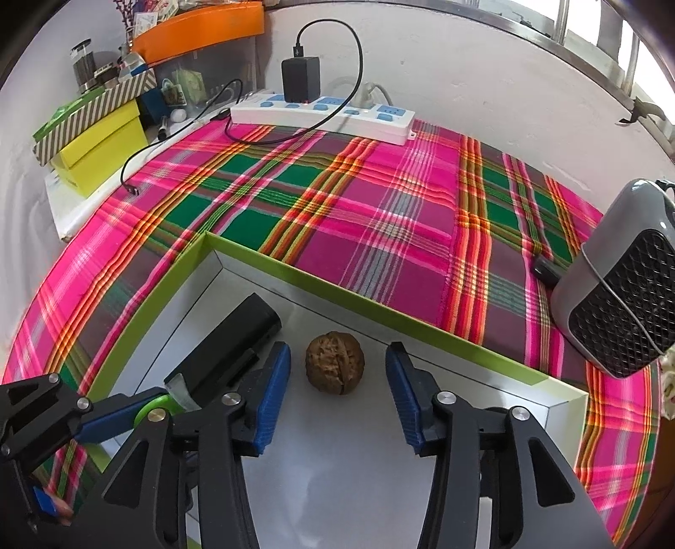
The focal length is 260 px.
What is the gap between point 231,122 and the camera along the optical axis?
0.31m

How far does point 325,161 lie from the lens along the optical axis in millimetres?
237

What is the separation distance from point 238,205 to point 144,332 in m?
0.13

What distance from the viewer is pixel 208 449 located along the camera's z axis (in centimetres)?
5.3

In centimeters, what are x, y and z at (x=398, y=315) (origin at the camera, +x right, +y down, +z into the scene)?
(2.7, 1.4, 10.9)

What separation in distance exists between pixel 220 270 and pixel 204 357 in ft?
0.24

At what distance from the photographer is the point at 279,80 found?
409 millimetres

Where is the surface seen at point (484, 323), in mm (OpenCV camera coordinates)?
(94, 26, 145)

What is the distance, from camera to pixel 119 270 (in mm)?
164

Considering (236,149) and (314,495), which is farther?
(236,149)

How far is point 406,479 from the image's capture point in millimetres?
97

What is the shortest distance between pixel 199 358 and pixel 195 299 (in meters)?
0.06

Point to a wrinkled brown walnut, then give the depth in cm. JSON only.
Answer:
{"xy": [334, 368], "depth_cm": 10.8}

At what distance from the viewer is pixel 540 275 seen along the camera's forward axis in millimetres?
164

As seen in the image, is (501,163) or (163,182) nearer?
(163,182)

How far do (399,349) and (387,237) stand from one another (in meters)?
0.09

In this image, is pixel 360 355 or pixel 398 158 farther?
pixel 398 158

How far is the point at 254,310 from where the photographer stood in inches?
4.64
